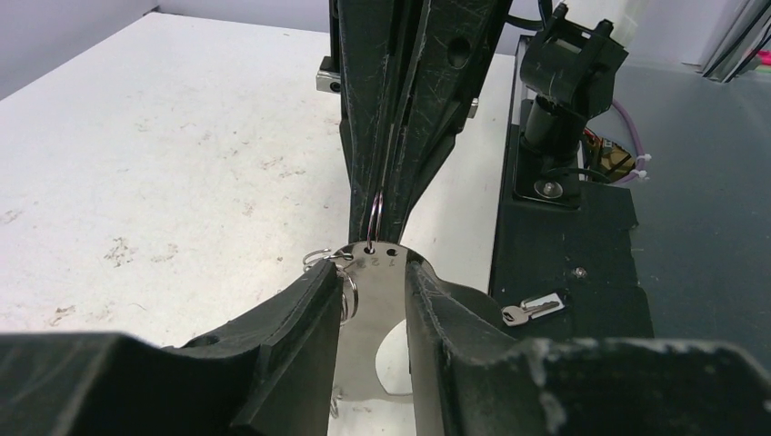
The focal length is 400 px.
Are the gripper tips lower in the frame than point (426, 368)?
no
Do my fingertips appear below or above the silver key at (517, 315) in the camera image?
above
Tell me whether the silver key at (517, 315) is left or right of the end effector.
right
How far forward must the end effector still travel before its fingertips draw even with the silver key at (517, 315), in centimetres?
6.8
